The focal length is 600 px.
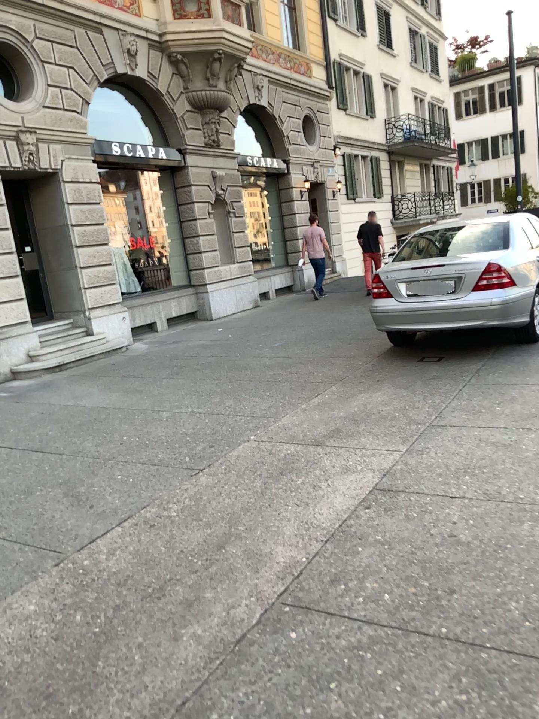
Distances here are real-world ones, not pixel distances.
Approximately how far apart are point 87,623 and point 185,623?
1.46 feet

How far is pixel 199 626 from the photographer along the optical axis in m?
2.38

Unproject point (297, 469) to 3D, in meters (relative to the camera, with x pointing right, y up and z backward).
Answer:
(0.18, -0.73, -3.90)

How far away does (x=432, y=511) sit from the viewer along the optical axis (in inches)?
119

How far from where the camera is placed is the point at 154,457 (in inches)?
174

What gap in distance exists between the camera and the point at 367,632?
2.20 meters

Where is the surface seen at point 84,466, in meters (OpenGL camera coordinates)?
(-1.37, -0.80, -4.40)

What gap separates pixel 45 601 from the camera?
2729mm

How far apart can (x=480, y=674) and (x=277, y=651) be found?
696 millimetres

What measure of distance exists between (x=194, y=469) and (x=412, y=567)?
1923mm

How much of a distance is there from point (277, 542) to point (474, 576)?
95 cm

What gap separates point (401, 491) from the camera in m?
3.31

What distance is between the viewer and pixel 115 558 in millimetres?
3014

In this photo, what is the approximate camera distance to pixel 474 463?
3527 millimetres

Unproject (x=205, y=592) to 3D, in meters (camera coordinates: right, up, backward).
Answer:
(-0.29, -1.03, -2.61)

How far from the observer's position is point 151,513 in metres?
3.48
